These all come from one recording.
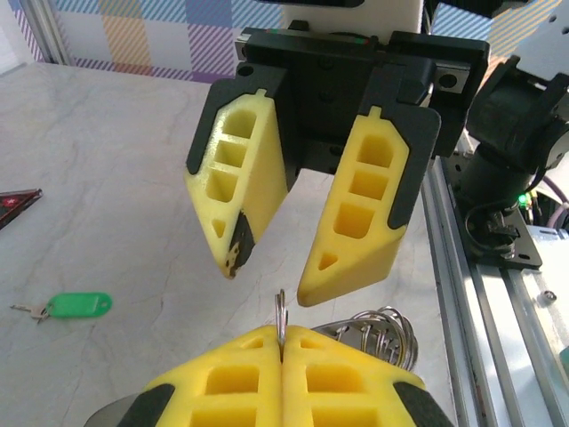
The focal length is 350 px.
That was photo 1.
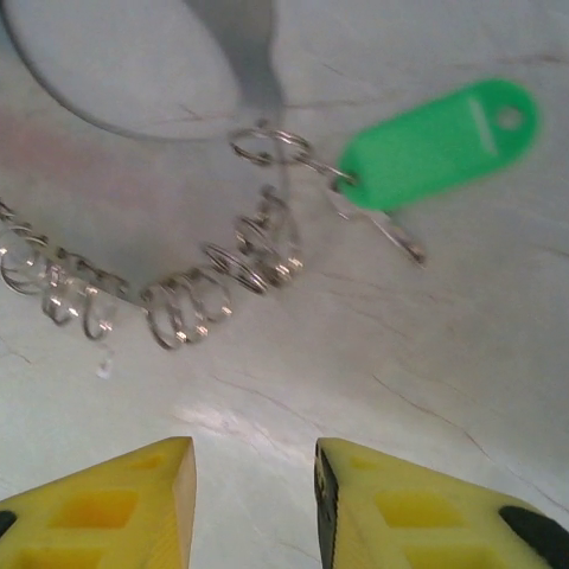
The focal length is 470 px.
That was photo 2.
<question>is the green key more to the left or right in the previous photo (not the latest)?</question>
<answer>Left.</answer>
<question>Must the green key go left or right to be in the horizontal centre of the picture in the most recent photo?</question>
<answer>Left.</answer>
